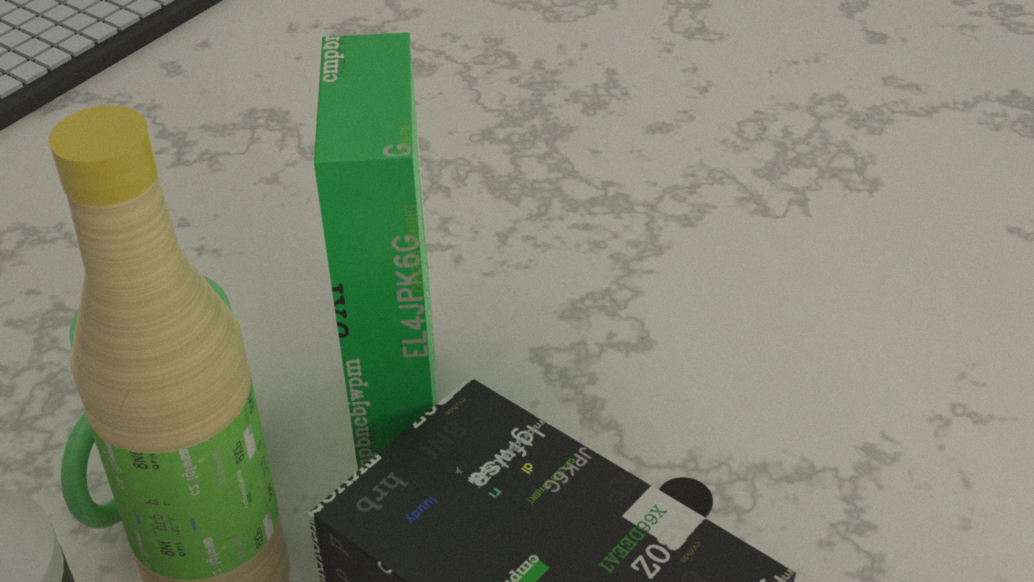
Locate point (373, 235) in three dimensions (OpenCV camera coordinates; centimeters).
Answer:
(-5.4, -2.1, 50.5)

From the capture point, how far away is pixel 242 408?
48.8 cm

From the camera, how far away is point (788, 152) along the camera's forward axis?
78.9cm

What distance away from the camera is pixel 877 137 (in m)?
0.799

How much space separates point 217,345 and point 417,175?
114mm

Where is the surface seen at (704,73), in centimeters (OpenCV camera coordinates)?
(11.9, -13.8, 85.2)

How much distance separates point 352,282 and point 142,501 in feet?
0.368

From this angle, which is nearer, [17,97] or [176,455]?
[176,455]

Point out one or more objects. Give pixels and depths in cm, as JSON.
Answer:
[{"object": "bottle", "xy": [162, 370], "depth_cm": 45.3}]

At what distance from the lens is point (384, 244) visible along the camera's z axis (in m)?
0.508

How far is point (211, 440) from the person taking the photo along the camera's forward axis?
1.571 feet

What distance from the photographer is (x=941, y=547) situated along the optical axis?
578 mm

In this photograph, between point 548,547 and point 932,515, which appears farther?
point 932,515

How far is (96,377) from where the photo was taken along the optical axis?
45.7 centimetres

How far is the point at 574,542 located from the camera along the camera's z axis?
51.1 cm

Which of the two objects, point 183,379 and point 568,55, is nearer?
point 183,379

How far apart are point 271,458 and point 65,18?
407 mm

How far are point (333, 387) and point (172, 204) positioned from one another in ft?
0.587
